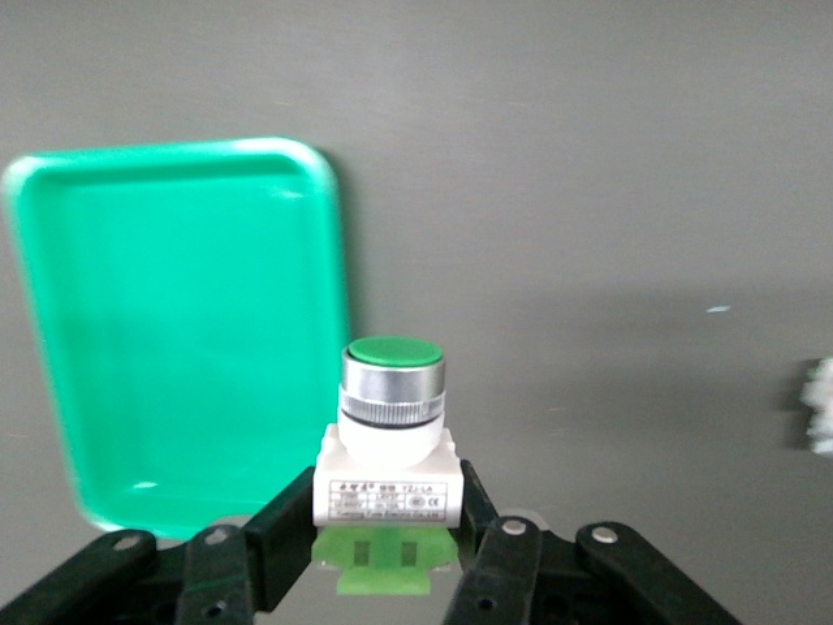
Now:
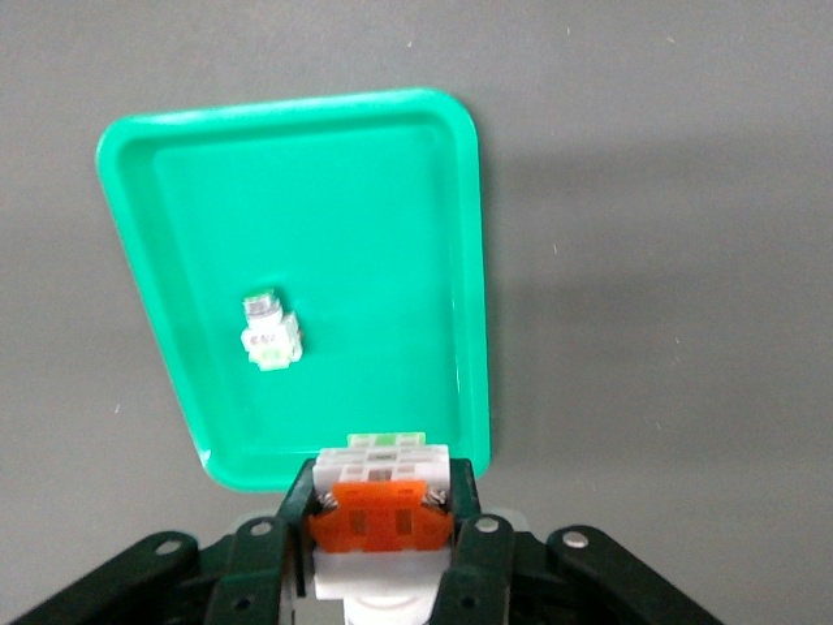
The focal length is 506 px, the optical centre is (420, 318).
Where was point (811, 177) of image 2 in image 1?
[670, 241]
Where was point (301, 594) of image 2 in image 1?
on the gripper
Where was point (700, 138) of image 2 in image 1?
[552, 196]
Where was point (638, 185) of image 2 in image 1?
[495, 240]
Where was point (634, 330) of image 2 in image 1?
[506, 393]
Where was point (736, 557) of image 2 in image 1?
out of view
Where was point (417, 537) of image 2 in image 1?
moved
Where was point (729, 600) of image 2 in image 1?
out of view
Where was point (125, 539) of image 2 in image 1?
[4, 584]
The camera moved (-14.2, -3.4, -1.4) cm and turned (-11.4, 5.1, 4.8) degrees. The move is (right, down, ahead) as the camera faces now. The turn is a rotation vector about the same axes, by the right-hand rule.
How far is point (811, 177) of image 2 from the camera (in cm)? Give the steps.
Same point in image 1: (670, 241)
Lens distortion: small
Corrected for the turn = (670, 241) rotated by (11.4, -5.1, -4.8) degrees = (616, 119)
Parallax in x = 616 − 811 = -195 px
Pixels from centre = 616 − 420 = 196 px
Depth = (focal length × move right − pixels from centre × move ahead) / parallax = (506 × (-14.2) − 196 × (-1.4)) / (-195) = (-7185.2 − (-274.4)) / (-195) = -6910.8 / (-195) = 35.4 cm
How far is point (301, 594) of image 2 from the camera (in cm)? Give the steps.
Same point in image 1: it moves with the camera, so can't triangulate
Depth by eye ≈ 12.7 cm
